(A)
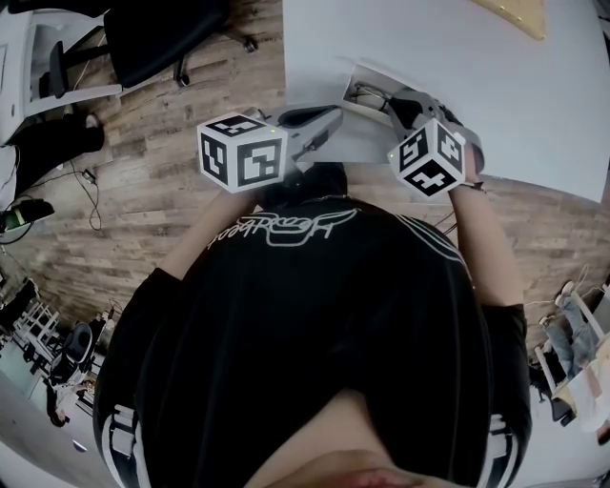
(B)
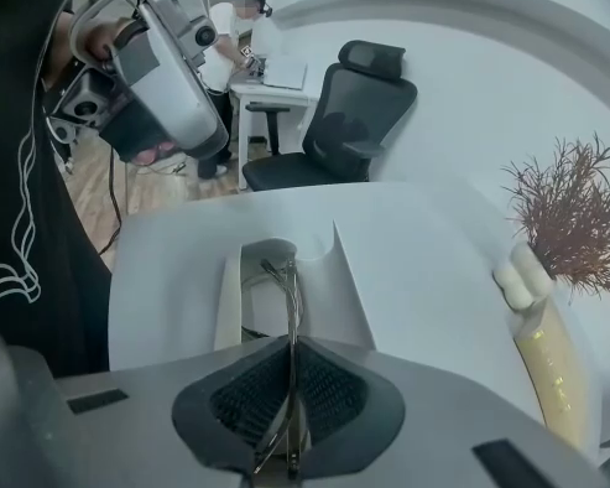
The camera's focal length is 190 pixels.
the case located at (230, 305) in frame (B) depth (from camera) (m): 0.119
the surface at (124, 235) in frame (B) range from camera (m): 0.146
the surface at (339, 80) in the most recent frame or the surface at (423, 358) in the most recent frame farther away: surface at (339, 80) in the most recent frame
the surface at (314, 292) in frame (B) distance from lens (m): 0.155
